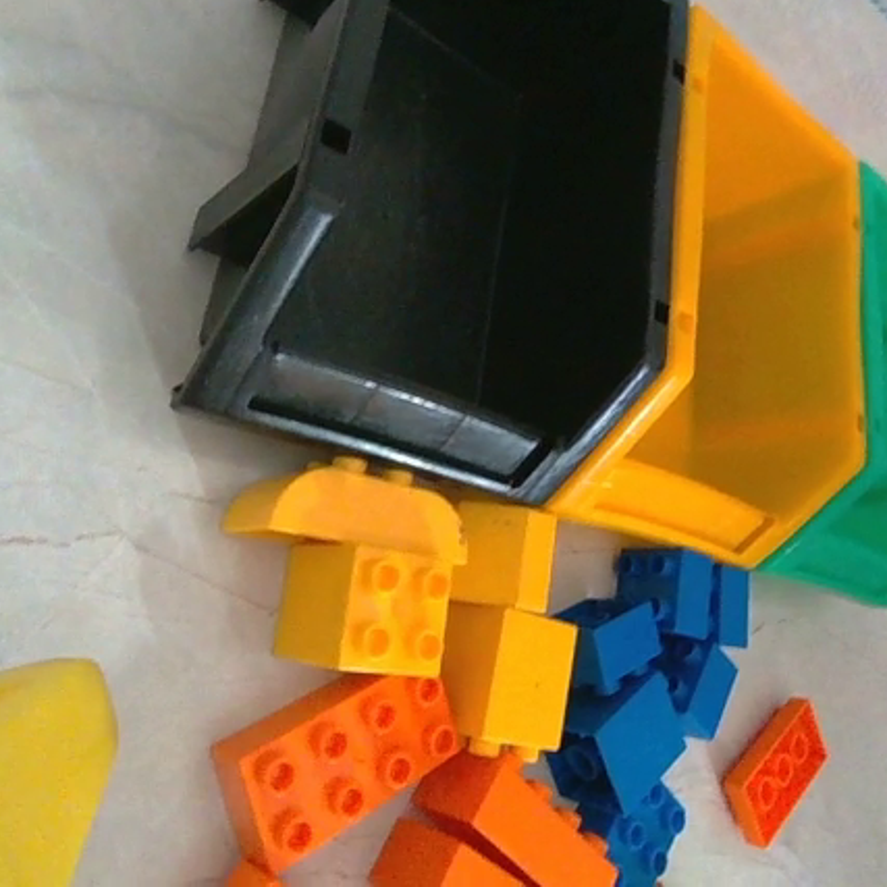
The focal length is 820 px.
Query: Which side should I shove the yellow-orange bin located at (746, 435) from, left or right, so it slides out of the frame across the more distant side edge?
A) left
B) right
Result: B
Query: If I slice the image with a vertical cut through the gripper, which piece, right or left, would contain the orange brick located at (318, 763)?
A) right
B) left
Result: B
